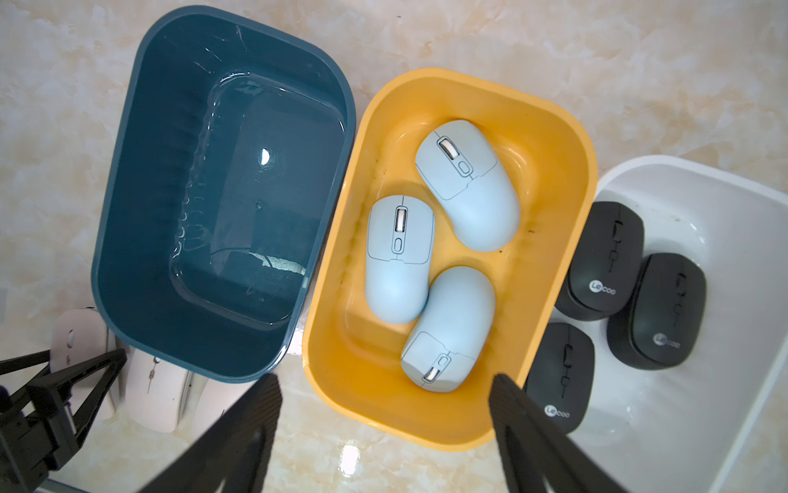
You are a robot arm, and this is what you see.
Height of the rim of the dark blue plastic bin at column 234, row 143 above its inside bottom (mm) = 69
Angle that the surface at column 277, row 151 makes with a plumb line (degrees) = 89
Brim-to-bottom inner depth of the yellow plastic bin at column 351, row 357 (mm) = 64
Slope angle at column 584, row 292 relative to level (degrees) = 16
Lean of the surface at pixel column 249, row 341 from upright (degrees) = 5
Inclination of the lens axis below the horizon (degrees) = 83
